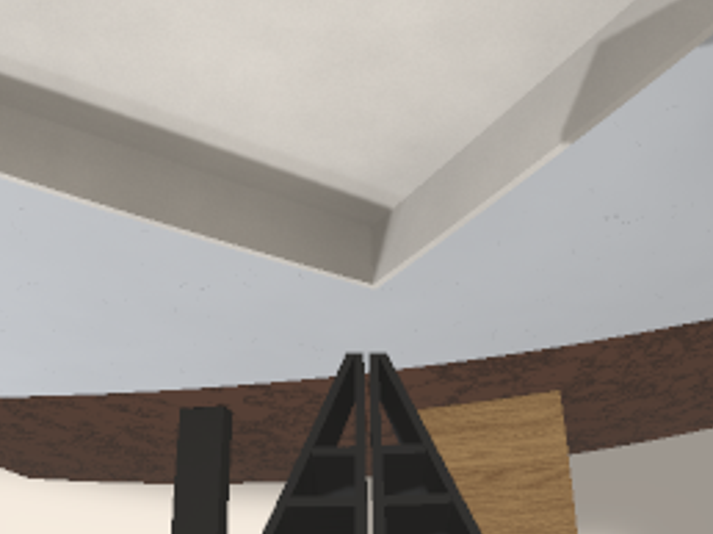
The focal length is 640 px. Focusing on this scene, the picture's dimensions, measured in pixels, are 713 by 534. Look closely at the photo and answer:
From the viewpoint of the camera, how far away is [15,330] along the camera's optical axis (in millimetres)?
278

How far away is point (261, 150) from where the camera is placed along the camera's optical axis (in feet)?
0.54

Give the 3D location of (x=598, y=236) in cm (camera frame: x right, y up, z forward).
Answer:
(8.4, 1.0, 21.2)

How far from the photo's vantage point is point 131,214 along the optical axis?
0.507 ft

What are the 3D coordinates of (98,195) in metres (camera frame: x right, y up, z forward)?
(-0.065, 0.017, 0.151)

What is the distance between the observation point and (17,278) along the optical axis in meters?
0.23

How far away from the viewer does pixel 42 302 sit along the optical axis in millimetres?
251

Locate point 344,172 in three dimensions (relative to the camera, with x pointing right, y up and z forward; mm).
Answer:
(-3, 26, 174)

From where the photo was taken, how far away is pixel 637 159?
175mm

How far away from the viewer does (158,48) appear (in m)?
0.13

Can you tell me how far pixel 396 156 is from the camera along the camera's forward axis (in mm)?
169

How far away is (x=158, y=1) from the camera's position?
0.398ft
